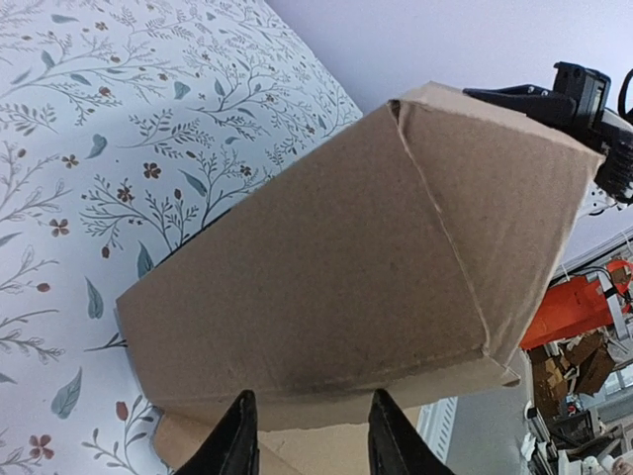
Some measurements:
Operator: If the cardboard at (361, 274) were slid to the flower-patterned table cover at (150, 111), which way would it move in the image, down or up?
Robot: up
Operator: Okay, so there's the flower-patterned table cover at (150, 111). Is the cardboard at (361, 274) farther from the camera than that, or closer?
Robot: closer
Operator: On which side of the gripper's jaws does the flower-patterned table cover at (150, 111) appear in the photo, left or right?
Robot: left
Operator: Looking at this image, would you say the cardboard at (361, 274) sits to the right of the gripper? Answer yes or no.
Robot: yes
